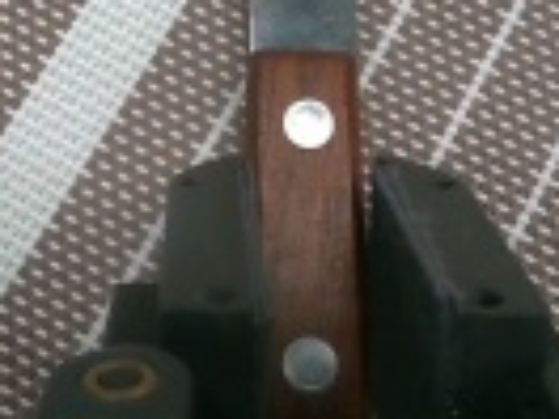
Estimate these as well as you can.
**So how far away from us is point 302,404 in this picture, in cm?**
8.6 cm

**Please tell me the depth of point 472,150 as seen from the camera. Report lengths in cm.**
11.8 cm

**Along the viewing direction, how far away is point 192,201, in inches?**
3.4 in

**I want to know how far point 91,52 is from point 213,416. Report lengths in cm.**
6.0 cm

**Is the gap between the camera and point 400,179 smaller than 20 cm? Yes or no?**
yes

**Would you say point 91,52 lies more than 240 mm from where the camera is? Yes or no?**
no

